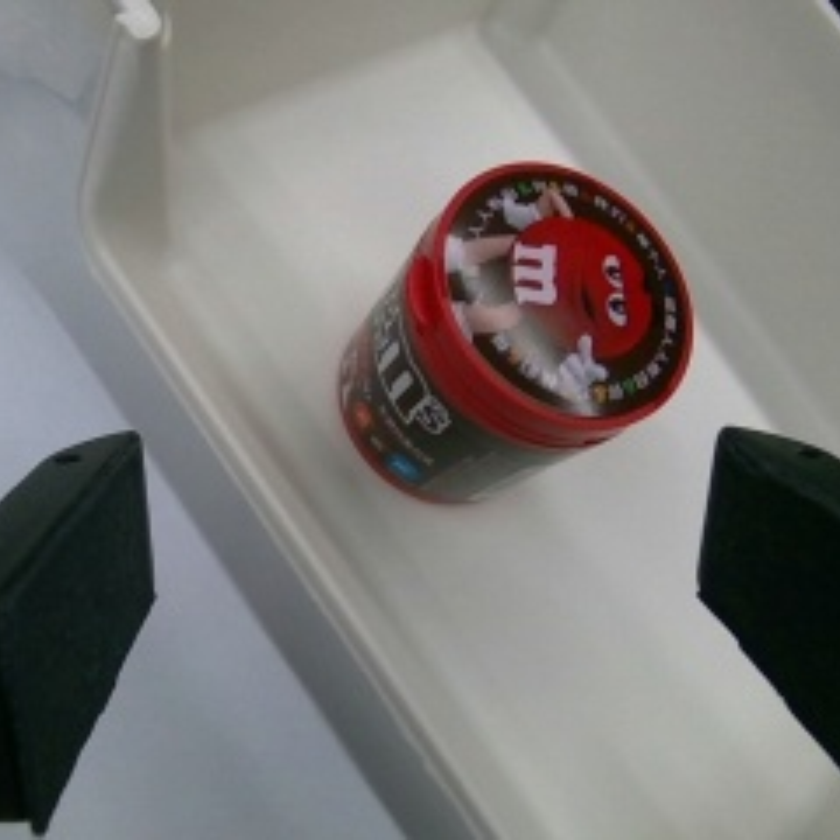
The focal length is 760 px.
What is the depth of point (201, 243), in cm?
22.5
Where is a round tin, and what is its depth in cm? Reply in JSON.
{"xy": [519, 344], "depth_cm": 15.5}
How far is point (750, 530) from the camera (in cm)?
8.8
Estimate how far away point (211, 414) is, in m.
0.186
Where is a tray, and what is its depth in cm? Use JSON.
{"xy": [547, 701], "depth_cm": 21.7}
